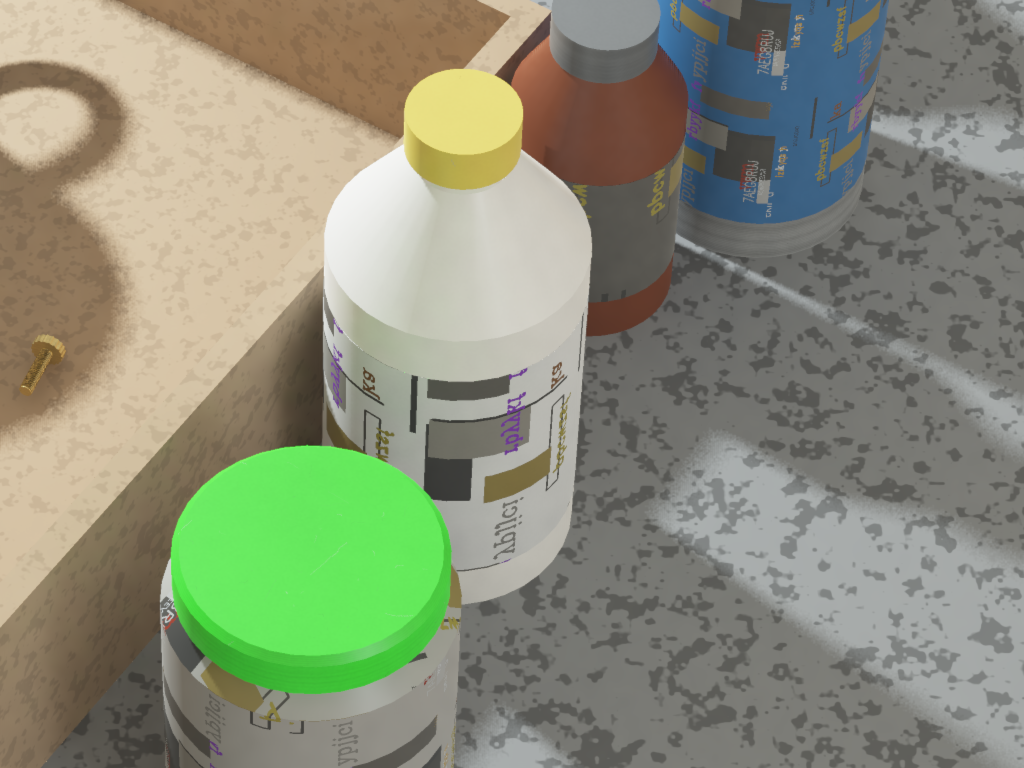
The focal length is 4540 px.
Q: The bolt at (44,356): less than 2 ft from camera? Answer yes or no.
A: no
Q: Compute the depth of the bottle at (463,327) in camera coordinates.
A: 3.8 ft
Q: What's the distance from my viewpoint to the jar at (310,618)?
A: 3.6 ft
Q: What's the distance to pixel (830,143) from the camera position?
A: 4.3 ft
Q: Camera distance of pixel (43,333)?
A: 4.3 ft
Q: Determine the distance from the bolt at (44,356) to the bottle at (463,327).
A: 0.6 ft
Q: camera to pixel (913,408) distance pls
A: 4.3 ft
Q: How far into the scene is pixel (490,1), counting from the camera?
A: 4.2 ft
